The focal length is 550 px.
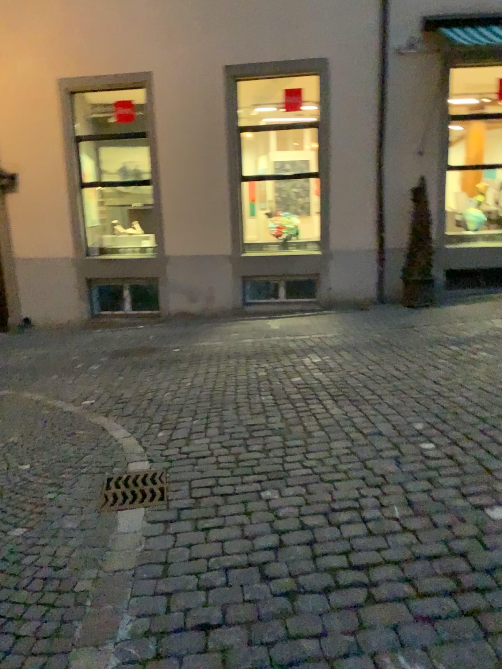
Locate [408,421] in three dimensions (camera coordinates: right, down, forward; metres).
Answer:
(1.20, 0.71, 4.19)

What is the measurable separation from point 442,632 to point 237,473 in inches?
67.7

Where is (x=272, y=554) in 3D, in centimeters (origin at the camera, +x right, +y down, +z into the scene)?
(10, 104, 253)

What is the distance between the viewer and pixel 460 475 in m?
3.17

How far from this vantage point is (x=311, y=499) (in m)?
3.05

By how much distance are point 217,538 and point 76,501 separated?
0.96m

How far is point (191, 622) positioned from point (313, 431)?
219 cm

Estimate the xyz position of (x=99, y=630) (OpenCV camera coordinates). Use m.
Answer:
(-0.57, 1.15, 2.11)

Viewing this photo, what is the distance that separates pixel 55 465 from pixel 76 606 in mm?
1635

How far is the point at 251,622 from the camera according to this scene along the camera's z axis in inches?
82.4

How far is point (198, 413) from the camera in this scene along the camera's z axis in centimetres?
481

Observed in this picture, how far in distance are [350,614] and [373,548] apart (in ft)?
1.51

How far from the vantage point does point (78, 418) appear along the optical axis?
477 centimetres

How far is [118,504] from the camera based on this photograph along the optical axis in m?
3.12

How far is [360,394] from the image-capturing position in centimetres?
492

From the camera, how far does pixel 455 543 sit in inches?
98.1

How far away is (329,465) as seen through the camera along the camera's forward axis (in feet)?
11.5
